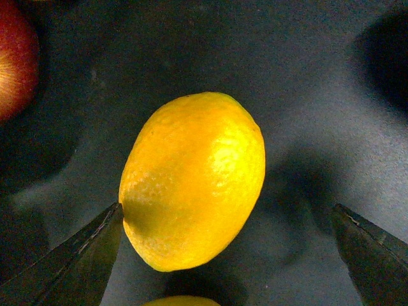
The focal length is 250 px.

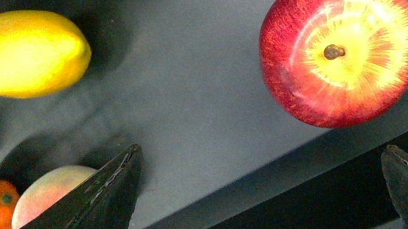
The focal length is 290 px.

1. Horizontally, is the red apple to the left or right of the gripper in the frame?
right
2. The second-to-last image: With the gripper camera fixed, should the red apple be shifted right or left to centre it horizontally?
right
